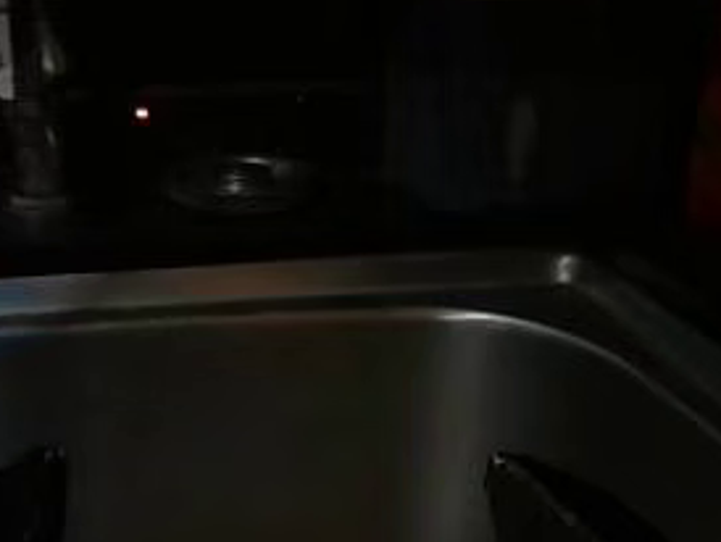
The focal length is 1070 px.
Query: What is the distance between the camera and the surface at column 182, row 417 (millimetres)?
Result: 484 mm
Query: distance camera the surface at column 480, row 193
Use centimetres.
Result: 53.7 cm
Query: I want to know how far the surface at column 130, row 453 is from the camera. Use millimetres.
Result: 482 mm
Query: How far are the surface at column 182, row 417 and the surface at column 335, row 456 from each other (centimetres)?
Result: 7.6 cm
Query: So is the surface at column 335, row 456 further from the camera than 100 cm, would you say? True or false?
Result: false
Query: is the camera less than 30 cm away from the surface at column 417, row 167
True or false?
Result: false
